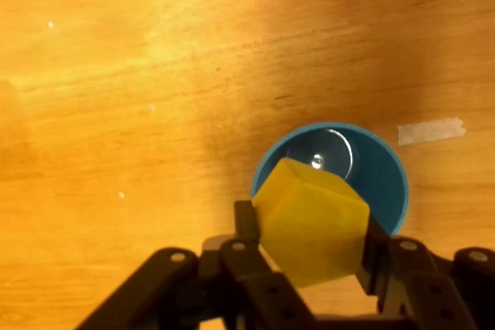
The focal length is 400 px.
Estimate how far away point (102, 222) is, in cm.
33.3
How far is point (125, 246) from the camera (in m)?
0.336
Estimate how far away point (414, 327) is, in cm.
8.8
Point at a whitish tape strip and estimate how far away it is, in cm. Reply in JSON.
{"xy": [441, 129], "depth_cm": 26.8}
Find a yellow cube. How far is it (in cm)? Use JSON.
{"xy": [311, 210], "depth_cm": 14.1}
